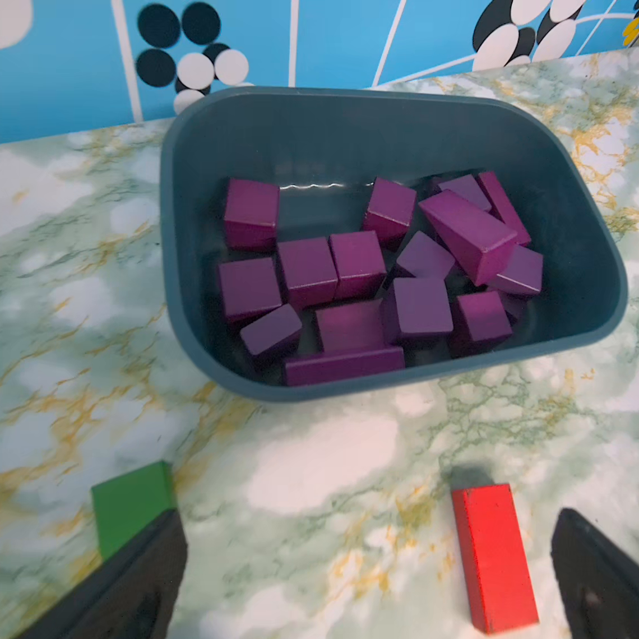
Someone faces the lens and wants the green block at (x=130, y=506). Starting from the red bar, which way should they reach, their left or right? right
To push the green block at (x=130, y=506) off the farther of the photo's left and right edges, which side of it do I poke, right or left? left
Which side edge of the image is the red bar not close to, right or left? left
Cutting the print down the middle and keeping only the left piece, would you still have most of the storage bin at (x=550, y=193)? no
